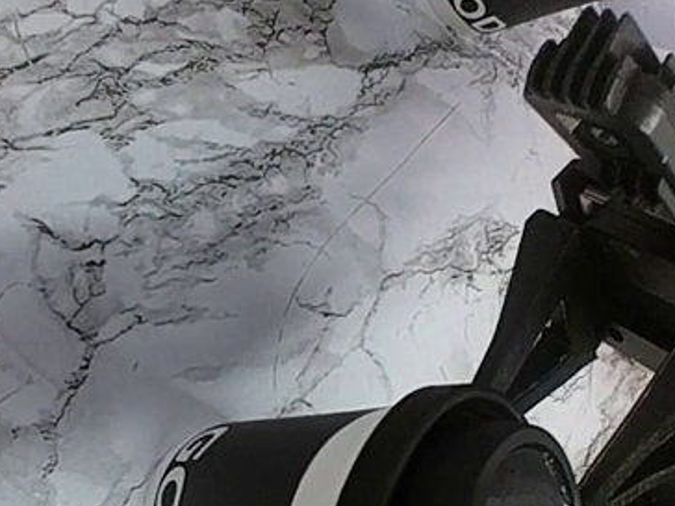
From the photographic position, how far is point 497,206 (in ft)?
1.212

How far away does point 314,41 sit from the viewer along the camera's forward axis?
0.287 m

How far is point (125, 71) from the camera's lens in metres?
0.217

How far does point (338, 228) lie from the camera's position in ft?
0.905

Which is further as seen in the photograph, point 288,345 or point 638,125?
point 288,345

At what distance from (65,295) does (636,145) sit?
0.554ft

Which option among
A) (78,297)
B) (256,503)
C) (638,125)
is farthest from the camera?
(78,297)

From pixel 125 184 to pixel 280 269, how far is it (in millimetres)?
72

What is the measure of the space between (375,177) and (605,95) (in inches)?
7.31

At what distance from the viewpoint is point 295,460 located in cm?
13.8

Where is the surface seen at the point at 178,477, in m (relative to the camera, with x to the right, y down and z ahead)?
(-0.049, 0.069, 0.180)

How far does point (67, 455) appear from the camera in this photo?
178 mm

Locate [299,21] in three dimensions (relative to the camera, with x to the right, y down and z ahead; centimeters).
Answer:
(-1.8, -11.0, 28.3)

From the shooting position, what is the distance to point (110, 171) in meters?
0.207

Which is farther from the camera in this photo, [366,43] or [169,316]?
[366,43]

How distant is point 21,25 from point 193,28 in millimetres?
73

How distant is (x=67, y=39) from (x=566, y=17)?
459 mm

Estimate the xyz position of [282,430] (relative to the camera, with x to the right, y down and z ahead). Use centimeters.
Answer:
(-1.5, 4.7, 16.1)

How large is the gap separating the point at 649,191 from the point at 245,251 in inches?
5.91

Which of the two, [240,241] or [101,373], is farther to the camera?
[240,241]

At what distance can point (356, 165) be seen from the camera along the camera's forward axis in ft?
0.955

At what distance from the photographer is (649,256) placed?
172 mm

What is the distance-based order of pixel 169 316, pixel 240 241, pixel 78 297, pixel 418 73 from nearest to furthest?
pixel 78 297, pixel 169 316, pixel 240 241, pixel 418 73
